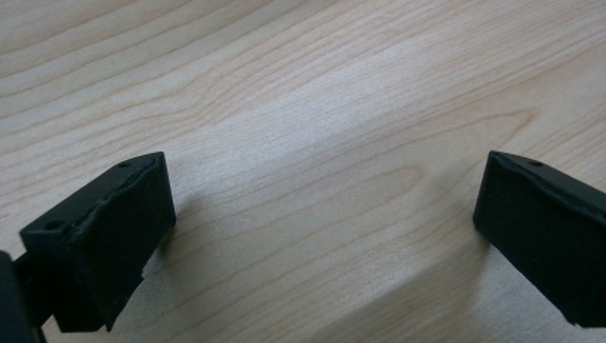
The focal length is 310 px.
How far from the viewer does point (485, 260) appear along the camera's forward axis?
0.095 metres

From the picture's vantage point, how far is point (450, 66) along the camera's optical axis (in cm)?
12.2

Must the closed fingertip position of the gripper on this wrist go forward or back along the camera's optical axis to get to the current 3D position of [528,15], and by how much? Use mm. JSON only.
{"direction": "forward", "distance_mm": 22}

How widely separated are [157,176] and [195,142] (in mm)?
31

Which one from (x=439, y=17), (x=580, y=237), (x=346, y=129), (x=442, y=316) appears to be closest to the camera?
(x=580, y=237)

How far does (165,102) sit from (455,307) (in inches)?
4.62

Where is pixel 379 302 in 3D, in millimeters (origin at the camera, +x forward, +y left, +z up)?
(90, -22, -38)

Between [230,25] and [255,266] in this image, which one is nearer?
[255,266]

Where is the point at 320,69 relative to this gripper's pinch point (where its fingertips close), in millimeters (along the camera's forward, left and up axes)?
(9, 3, 42)

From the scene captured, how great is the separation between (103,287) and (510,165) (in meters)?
0.094

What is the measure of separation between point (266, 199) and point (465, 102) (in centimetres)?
8.2

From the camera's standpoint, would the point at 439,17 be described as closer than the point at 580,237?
No

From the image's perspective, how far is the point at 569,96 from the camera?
118 millimetres

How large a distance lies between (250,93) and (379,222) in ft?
0.213

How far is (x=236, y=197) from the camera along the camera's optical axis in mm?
101

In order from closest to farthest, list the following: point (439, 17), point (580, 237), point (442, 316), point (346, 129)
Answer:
point (580, 237)
point (442, 316)
point (346, 129)
point (439, 17)

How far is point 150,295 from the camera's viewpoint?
0.293 ft

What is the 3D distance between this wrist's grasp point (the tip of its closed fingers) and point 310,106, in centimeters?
2.7

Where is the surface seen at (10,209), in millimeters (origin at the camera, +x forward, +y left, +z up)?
(98, 93, -12)

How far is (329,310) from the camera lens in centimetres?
8.8

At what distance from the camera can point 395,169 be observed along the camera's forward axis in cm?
10.6

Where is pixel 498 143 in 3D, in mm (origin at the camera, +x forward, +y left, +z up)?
(110, -70, 10)

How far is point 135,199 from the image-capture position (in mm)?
71

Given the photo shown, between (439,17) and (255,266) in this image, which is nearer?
(255,266)

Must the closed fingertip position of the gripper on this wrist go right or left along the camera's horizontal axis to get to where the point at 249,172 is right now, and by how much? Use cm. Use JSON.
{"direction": "left", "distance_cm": 2.8}

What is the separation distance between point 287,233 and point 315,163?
2.5cm

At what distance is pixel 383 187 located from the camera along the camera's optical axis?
0.103 m
